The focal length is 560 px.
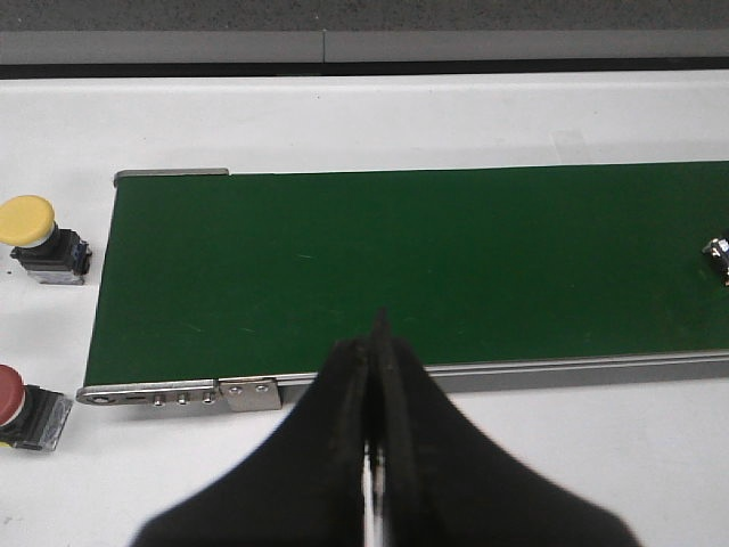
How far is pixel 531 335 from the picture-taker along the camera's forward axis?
1.169 feet

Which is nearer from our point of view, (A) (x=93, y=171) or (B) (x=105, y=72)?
(A) (x=93, y=171)

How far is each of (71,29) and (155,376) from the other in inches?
12.58

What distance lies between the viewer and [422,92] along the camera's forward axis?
1.788 feet

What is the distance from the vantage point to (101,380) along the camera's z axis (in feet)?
1.078

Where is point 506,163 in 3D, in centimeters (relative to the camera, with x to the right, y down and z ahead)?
(12.9, -7.7, 51.1)

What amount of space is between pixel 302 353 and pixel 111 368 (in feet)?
0.368

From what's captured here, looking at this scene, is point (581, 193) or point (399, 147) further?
point (399, 147)

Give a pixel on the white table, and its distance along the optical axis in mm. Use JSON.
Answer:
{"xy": [571, 455], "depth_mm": 390}

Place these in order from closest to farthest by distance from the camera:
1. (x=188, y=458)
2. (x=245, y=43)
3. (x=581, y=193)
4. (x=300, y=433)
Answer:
(x=300, y=433), (x=188, y=458), (x=581, y=193), (x=245, y=43)

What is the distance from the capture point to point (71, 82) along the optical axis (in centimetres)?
52.0

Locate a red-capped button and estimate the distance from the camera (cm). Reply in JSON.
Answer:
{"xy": [24, 402], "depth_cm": 33.0}

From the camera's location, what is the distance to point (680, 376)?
0.422 m

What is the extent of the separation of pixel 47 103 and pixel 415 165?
33.6cm

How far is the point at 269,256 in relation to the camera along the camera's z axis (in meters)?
0.375

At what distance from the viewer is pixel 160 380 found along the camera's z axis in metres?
0.330

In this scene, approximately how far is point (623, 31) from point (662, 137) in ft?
0.348

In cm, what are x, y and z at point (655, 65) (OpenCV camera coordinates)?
(30.1, -19.0, 58.5)

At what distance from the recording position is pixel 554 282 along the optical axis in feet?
1.234
